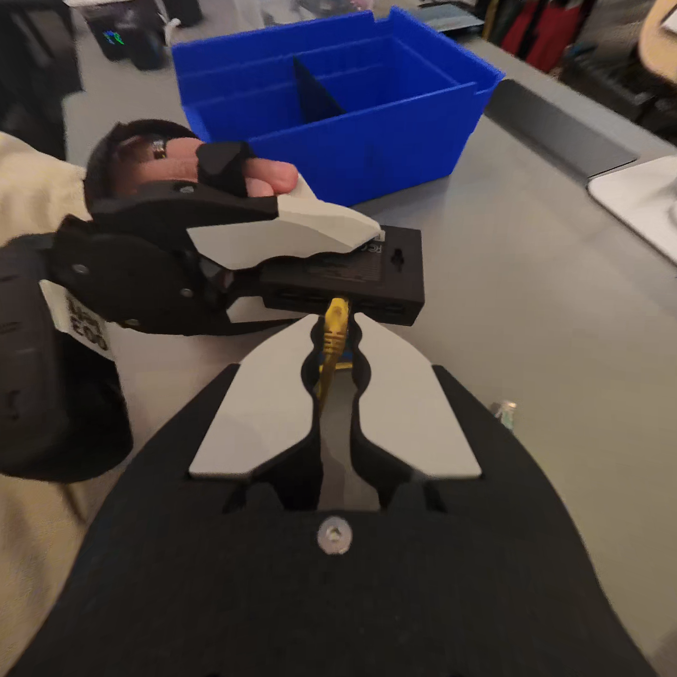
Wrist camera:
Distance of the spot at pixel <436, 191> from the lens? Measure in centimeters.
35.1 centimeters.
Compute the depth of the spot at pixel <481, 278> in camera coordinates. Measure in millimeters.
289 millimeters.
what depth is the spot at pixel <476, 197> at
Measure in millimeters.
346 millimeters.
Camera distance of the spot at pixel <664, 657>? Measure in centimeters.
16.2 centimeters.
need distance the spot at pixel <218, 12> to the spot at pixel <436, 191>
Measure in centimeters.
78.0 centimeters.
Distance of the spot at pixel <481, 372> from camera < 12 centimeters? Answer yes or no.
No.
